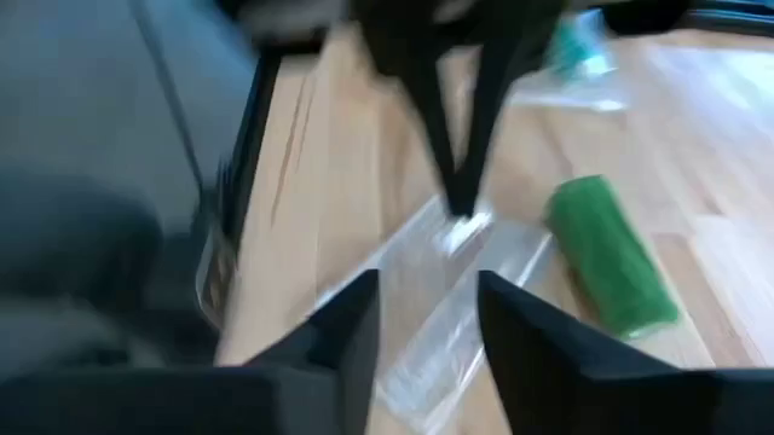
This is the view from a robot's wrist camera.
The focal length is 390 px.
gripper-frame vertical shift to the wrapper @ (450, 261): Down by 0.072 m.
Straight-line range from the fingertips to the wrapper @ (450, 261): 0.175 m.
